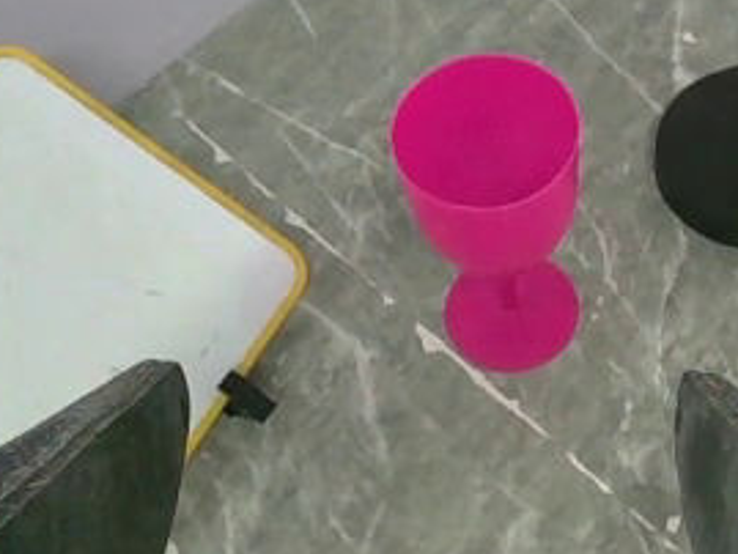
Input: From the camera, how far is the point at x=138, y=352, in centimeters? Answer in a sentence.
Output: From the lens, the point at x=138, y=352 is about 56.9 cm away.
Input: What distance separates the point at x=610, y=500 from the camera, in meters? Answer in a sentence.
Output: The depth of the point at x=610, y=500 is 0.535 m.
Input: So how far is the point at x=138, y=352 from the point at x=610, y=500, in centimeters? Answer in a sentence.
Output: The 3D distance between the point at x=138, y=352 and the point at x=610, y=500 comes to 25.4 cm.
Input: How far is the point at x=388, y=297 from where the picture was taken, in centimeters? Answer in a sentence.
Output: The point at x=388, y=297 lies at roughly 61.8 cm from the camera.
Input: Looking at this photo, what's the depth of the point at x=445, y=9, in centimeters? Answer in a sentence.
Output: The point at x=445, y=9 lies at roughly 72.0 cm from the camera.
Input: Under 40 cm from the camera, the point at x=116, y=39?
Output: no
